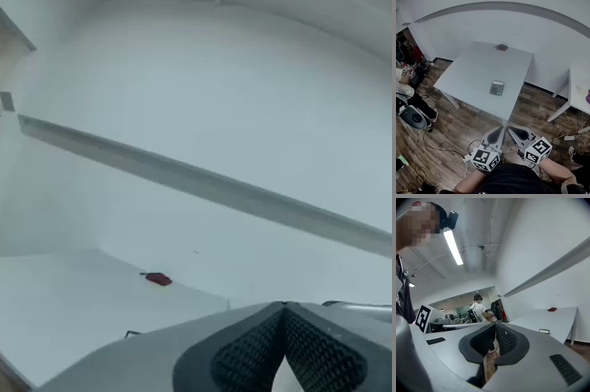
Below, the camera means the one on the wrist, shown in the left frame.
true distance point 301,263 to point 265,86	41.9 inches.
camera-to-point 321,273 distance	36.8 inches.
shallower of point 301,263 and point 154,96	Point 301,263.
